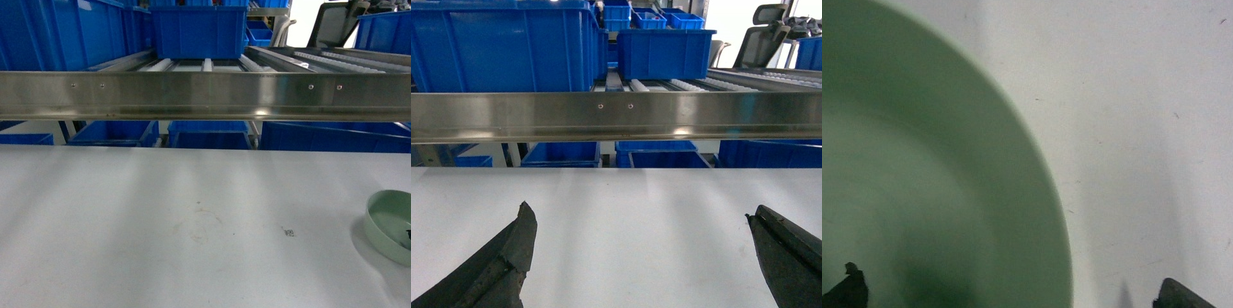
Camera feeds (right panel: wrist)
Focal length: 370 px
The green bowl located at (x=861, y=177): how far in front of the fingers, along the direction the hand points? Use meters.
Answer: 0.023 meters
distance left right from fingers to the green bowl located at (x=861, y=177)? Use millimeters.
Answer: 45 millimeters left
